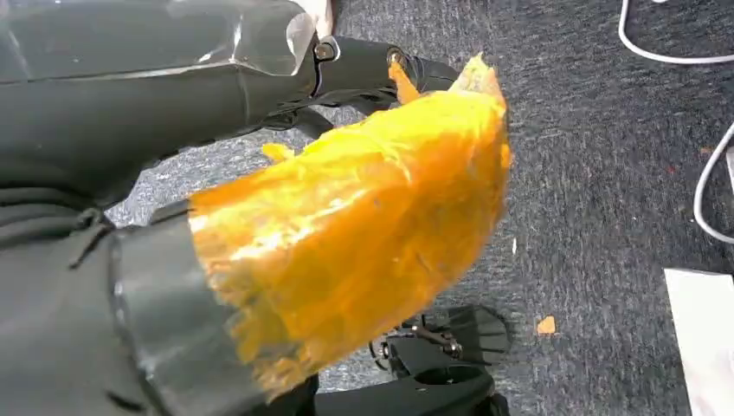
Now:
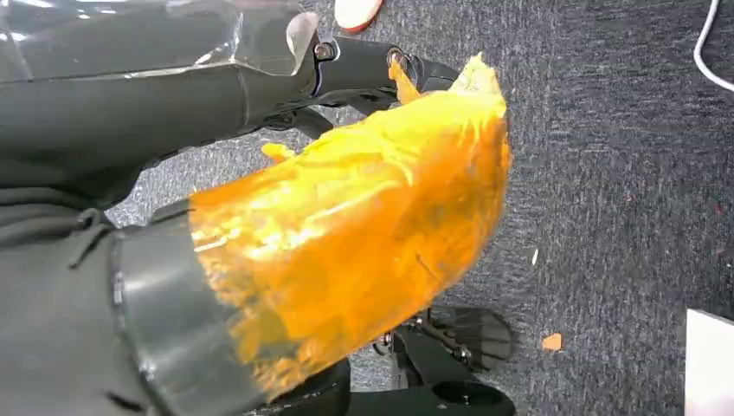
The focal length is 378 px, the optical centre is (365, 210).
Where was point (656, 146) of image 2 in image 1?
[604, 121]
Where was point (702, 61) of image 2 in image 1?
[627, 38]
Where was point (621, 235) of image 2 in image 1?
[590, 210]
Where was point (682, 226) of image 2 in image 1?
[643, 191]
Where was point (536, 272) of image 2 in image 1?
[518, 260]
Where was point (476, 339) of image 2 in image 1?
[473, 336]
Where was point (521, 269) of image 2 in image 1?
[503, 260]
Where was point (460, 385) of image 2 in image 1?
[444, 371]
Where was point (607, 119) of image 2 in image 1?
[555, 104]
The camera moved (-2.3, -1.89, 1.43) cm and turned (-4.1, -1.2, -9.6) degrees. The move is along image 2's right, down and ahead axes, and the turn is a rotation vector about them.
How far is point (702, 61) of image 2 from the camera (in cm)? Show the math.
Same point in image 1: (627, 38)
Lens distortion: small
Without the rotation = (627, 38) rotated by (4.1, 1.2, 9.6) degrees = (676, 51)
Shift in x = 676 - 702 = -26 px
Pixels from centre = 676 - 365 = 311 px
Depth = (focal length * move right - pixels from centre * move ahead) / shift = (378 * (-2.3) - 311 * 1.43) / (-26) = (-869.4 - 444.73) / (-26) = -1314.13 / (-26) = 50.5 cm
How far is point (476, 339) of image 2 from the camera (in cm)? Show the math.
Same point in image 1: (473, 336)
Lens distortion: small
Without the rotation = (473, 336) rotated by (4.1, 1.2, 9.6) degrees = (459, 324)
Shift in x = 459 - 476 = -17 px
Pixels from centre = 459 - 365 = 94 px
Depth = (focal length * move right - pixels from centre * move ahead) / shift = (378 * (-2.3) - 94 * 1.43) / (-17) = (-869.4 - 134.42) / (-17) = -1003.82 / (-17) = 59.0 cm
